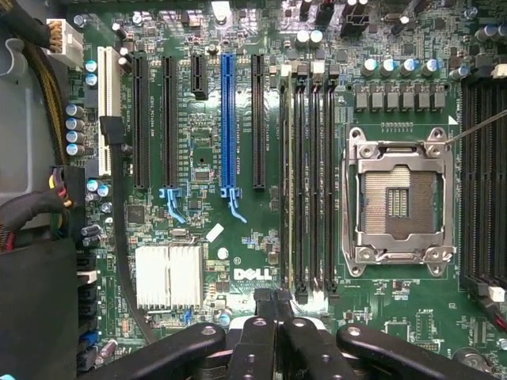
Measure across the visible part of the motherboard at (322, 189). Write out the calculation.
True span ≈ 26.0 cm
Opposite edges: (87, 189), (463, 189)
Apparent span = 463 - 87 = 376 px
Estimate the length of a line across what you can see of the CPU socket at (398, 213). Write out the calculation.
True span ≈ 8.4 cm
Opposite edges: (398, 141), (398, 264)
Apparent span = 264 - 141 = 123 px
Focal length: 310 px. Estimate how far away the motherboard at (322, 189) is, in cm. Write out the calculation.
Distance = focal length · true span / apparent span = 310 · 26.0 / 376 = 21.4 cm
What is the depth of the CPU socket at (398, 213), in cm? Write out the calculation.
Distance = focal length · true span / apparent span = 310 · 8.4 / 123 = 21.2 cm
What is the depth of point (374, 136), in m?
0.21
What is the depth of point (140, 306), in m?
0.21
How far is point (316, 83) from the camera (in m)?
0.20
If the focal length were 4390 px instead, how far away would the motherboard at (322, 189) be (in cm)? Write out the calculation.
Distance = focal length · true span / apparent span = 4390 · 26.0 / 376 = 303.6 cm
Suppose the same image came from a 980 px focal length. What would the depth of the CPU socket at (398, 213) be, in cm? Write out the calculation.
Distance = focal length · true span / apparent span = 980 · 8.4 / 123 = 66.9 cm
